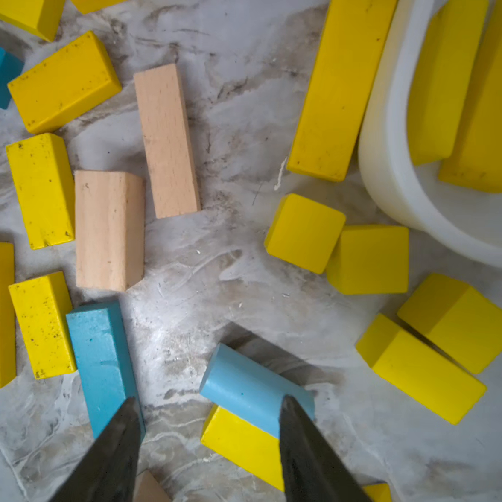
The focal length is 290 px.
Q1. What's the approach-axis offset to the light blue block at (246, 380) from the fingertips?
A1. Around 0.047 m forward.

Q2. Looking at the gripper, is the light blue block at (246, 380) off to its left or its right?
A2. Right, that's it.

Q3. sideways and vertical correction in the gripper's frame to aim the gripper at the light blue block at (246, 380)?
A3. You'd move 0.019 m right and 0.040 m down.

